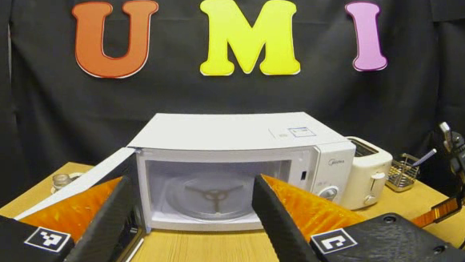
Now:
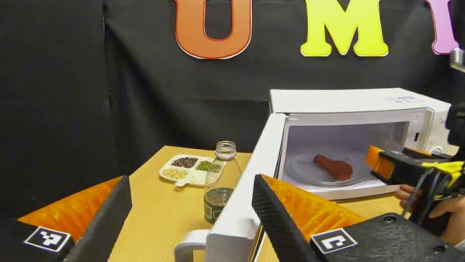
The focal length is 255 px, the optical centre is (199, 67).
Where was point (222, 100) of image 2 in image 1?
[118, 119]
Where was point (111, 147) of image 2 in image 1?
[22, 162]
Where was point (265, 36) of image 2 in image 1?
[163, 54]
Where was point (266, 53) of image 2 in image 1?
[163, 72]
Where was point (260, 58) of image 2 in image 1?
[158, 77]
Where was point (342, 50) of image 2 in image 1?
[247, 69]
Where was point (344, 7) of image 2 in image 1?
[251, 22]
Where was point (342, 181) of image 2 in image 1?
[222, 213]
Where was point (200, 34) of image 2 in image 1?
[98, 52]
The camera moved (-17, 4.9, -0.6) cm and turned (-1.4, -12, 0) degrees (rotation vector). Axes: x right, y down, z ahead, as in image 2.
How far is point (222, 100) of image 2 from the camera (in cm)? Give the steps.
Match in image 1: (118, 119)
Lens distortion: too large to triangulate
Estimated depth ~ 84.7 cm
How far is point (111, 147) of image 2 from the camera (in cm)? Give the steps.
Match in image 1: (22, 162)
Lens distortion: too large to triangulate
Estimated depth ~ 85.3 cm
